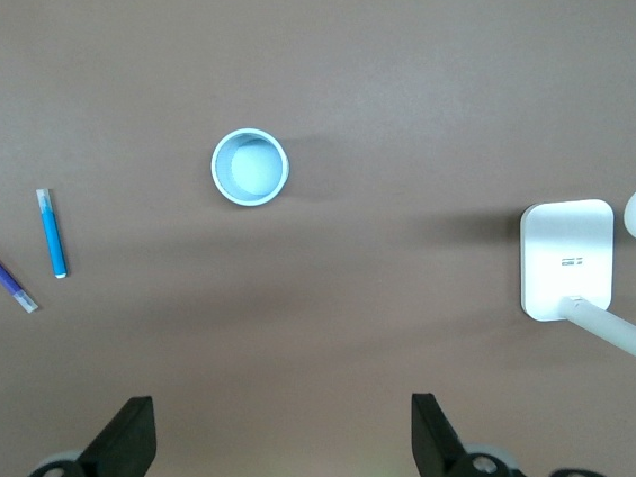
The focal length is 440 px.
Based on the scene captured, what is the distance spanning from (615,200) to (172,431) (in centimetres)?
73.9

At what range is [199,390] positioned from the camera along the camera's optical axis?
67.0 cm

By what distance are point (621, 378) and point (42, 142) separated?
0.912 metres

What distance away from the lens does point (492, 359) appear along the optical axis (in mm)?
646

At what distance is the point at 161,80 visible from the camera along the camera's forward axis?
59.0cm

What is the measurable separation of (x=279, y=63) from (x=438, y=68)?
0.689 feet

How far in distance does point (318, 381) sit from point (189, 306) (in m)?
0.225

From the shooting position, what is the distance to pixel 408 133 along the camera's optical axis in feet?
1.945

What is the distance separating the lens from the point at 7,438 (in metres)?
0.696

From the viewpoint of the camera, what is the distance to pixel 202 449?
0.688 m

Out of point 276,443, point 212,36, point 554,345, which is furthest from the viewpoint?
point 276,443

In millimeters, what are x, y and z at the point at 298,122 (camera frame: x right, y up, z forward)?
(-26, 158, 595)

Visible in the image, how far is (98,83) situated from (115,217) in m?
0.186

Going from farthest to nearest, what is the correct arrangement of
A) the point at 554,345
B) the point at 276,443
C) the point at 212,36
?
the point at 276,443 → the point at 554,345 → the point at 212,36

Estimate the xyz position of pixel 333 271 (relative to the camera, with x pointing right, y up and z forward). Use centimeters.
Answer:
(2.2, -4.8, 63.0)

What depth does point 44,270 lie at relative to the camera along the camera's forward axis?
64.3cm

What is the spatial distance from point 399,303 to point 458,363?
0.432ft

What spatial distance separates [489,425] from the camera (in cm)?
66.5

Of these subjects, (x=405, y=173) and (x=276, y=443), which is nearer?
(x=405, y=173)

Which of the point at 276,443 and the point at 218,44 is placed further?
the point at 276,443

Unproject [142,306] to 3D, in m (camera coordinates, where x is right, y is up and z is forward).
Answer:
(-0.264, -0.103, 0.649)

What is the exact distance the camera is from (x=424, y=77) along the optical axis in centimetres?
57.9

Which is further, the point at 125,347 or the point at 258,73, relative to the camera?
the point at 125,347
